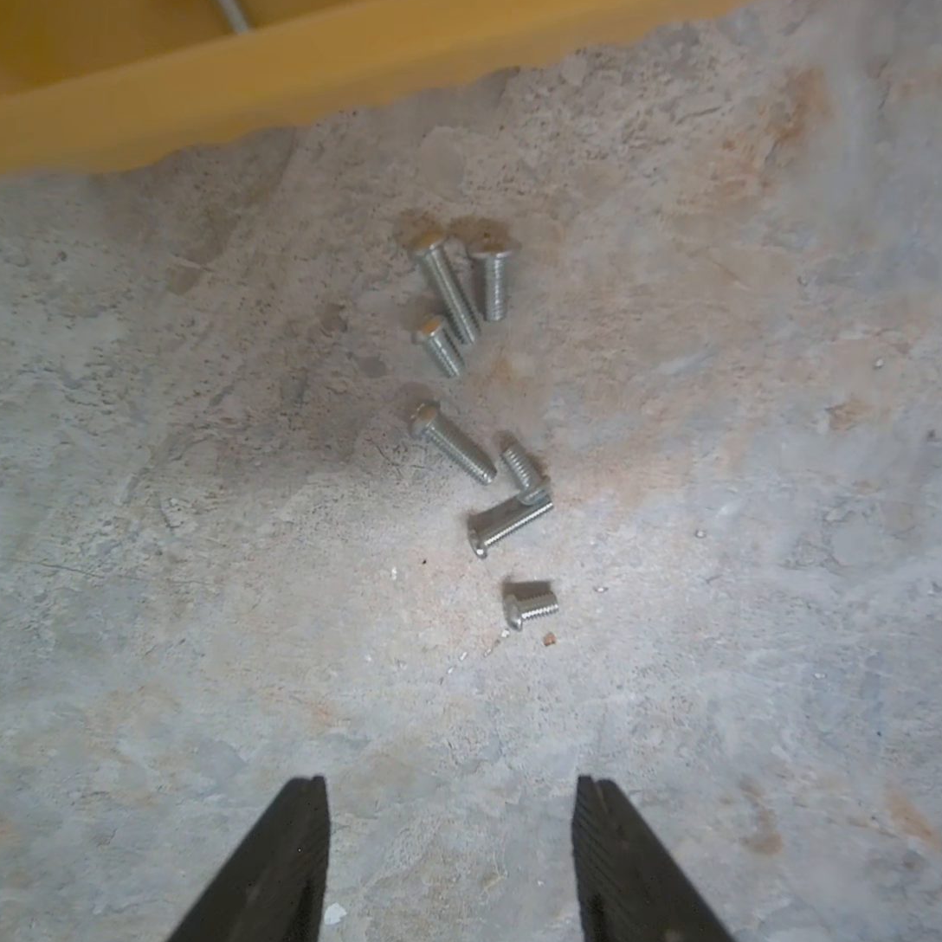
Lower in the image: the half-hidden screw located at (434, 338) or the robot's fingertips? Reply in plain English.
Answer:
In the image, the robot's fingertips appear lower than the half-hidden screw located at (434, 338).
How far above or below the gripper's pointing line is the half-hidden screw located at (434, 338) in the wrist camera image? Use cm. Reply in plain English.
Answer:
Relative to where the jaws point in the wrist view, the half-hidden screw located at (434, 338) is 5.4 centimeters up.
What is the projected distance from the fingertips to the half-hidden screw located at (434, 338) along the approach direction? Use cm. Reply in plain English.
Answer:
Along the gripper's pointing direction, the half-hidden screw located at (434, 338) lies ahead of the fingertips by 5.9 centimeters.
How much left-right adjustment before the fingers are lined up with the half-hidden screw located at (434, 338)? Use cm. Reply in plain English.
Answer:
Laterally, the half-hidden screw located at (434, 338) lies away from the gripper tips by 0.6 centimeters left.
